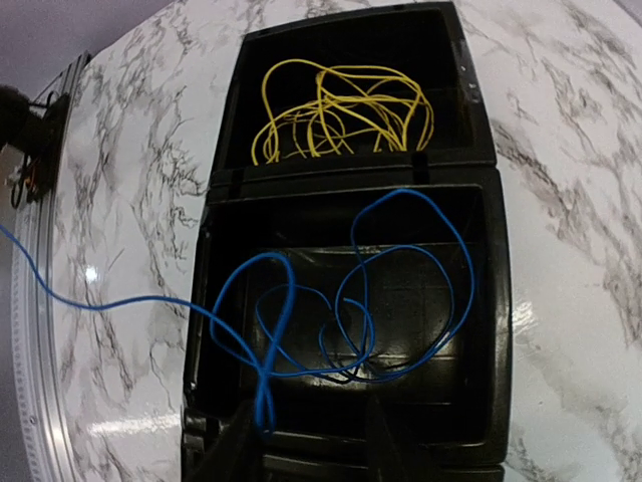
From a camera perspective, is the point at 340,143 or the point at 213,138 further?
the point at 213,138

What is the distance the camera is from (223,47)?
33.7cm

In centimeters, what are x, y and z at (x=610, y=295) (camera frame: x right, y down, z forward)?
(18.8, 3.6, 16.0)

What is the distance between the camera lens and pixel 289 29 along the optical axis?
0.196 m

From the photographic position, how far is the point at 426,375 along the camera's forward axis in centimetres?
18.4

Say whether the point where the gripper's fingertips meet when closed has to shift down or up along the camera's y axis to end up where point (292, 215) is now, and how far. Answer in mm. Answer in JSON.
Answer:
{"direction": "up", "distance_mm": 64}

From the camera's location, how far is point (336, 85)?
0.228 metres

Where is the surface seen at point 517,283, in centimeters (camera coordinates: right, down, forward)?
(12.4, 2.8, 18.4)

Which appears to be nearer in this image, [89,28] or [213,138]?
[213,138]

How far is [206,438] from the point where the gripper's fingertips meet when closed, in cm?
7.5

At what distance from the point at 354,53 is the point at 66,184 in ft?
1.253

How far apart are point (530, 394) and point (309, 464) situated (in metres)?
0.137

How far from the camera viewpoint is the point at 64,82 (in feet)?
1.595

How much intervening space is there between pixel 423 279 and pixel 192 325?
5.59 inches

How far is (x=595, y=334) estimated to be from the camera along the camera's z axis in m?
0.158

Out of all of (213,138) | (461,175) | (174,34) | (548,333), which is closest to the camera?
(461,175)

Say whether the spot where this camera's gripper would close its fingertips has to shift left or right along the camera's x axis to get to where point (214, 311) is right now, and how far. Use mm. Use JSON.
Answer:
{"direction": "left", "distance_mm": 61}

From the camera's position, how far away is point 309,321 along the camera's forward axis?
8.50 inches

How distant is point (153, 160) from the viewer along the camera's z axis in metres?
0.312

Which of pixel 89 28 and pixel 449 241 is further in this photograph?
pixel 89 28

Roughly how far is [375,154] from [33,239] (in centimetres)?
45.9

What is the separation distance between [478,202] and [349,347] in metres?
0.117

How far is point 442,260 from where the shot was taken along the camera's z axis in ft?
0.655

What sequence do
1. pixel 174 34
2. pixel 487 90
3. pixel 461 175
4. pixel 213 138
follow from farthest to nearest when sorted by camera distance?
pixel 174 34 → pixel 213 138 → pixel 487 90 → pixel 461 175

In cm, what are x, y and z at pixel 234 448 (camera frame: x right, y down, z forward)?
(-1.8, 4.7, 6.7)

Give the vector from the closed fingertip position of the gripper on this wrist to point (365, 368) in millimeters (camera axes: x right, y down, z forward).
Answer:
(31, 26, 103)

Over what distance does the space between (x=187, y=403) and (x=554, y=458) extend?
0.223 metres
